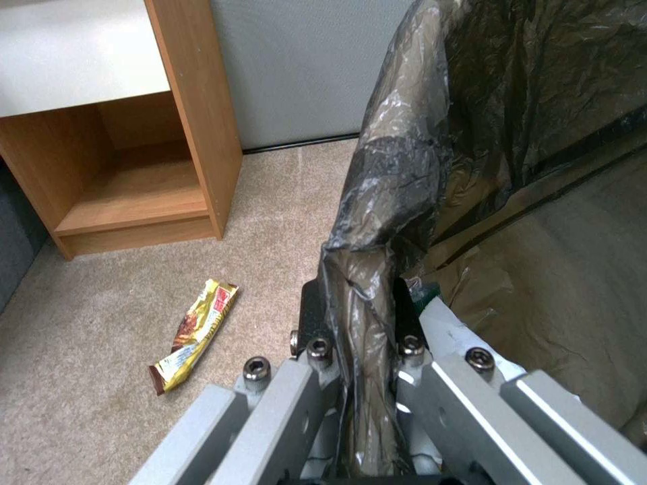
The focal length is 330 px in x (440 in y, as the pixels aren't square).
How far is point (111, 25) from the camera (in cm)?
47.3
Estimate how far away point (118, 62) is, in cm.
50.2
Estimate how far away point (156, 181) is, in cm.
73.9
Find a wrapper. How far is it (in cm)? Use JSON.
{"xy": [205, 315], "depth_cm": 54.8}
